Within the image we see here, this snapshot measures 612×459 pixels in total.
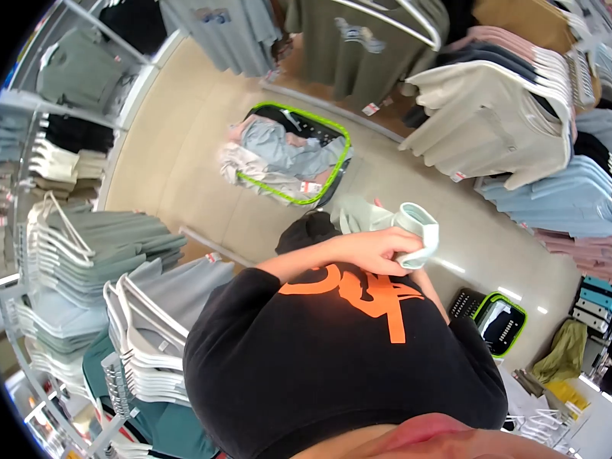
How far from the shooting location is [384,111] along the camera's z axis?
115.8 centimetres

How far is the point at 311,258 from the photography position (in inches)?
13.25

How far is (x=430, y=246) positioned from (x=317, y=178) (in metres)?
0.868

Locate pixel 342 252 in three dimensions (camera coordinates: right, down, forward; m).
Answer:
(0.049, 0.030, 0.318)

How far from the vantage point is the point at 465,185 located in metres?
1.364

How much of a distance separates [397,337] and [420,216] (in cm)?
18.2

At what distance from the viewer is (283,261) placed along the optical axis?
36.0 centimetres

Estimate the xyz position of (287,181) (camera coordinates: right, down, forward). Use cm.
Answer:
(-8.0, -20.5, 101.0)

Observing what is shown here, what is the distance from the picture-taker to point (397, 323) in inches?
9.40

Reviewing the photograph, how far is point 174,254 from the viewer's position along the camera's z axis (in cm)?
100.2

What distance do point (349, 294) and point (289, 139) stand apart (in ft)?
2.806

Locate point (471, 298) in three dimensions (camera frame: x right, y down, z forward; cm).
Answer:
(104.5, 44.7, 119.5)

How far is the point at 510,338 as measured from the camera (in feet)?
3.485

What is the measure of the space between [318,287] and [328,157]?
2.981 ft

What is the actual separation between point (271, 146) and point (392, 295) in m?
0.798

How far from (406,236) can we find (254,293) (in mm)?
204

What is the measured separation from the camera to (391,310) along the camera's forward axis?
0.850 feet

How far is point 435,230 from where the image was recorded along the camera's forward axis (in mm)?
262
